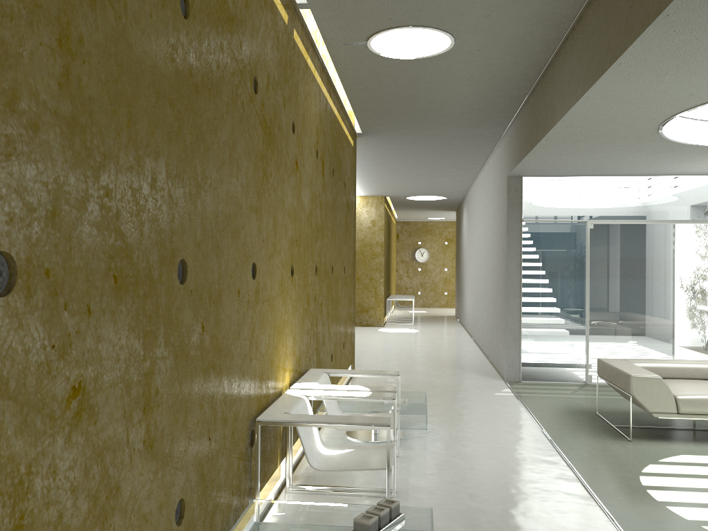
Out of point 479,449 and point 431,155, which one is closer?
point 479,449

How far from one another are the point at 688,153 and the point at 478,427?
3627 mm

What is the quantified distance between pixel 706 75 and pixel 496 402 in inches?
159

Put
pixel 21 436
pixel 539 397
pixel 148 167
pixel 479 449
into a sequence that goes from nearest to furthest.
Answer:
pixel 21 436
pixel 148 167
pixel 479 449
pixel 539 397

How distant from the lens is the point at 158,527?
211cm

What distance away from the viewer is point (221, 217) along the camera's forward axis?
275 centimetres

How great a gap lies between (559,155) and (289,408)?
453cm

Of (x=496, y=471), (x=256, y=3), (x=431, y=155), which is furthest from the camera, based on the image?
(x=431, y=155)

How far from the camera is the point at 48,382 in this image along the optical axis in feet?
4.83

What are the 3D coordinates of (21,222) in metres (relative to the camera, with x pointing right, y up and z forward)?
(-0.74, 0.09, 1.37)

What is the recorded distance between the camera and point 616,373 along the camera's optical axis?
18.5ft

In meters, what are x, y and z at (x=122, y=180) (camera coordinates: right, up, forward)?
(-0.69, 0.25, 1.83)

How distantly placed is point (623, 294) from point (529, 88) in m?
3.23

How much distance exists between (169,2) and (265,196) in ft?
4.81

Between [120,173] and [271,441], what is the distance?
233cm

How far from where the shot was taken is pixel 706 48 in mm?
3396

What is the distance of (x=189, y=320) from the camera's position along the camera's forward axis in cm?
238

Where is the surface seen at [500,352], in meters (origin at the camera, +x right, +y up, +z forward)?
(2.05, -1.22, 8.57)

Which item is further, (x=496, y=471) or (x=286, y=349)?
(x=496, y=471)

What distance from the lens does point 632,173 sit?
25.4 feet

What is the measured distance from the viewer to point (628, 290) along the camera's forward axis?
7.87 meters

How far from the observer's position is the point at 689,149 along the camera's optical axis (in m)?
6.22

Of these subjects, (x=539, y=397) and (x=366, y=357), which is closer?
(x=539, y=397)
